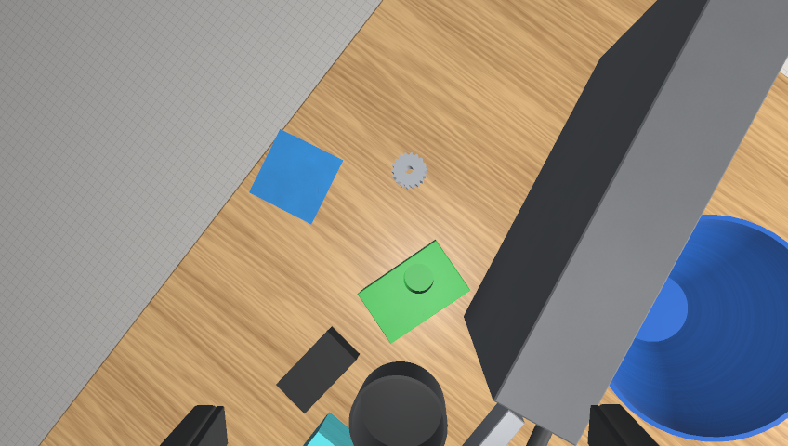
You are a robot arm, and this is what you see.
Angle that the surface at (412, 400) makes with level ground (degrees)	0
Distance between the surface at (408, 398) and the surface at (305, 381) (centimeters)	9.3
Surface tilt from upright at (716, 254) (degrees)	33
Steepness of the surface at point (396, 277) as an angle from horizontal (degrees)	0
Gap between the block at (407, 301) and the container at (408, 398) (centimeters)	2.4
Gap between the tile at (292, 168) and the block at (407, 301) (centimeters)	7.7
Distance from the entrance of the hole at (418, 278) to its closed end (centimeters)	1.5
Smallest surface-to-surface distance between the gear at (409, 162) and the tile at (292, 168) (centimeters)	4.8
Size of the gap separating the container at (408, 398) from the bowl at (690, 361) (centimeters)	12.2
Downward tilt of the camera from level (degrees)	85
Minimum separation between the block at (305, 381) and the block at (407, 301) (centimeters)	3.7
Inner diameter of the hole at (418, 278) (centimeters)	2.5
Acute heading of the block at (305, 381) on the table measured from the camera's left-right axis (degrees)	46
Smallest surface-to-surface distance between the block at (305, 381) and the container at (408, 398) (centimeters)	1.9
